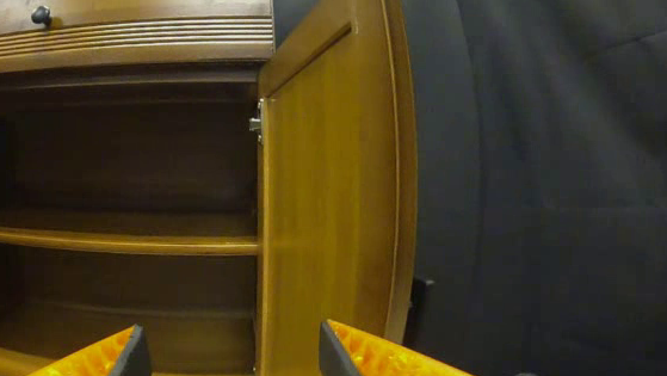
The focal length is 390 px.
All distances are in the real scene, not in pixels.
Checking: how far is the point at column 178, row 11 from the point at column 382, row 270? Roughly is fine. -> 418mm
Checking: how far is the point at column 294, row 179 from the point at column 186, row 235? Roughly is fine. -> 234mm
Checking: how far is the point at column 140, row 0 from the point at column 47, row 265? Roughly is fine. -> 749mm
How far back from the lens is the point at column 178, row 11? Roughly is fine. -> 396mm
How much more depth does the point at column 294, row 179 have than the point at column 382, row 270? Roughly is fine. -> 158mm
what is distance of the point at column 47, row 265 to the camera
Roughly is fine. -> 717mm
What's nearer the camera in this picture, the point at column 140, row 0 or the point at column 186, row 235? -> the point at column 140, row 0
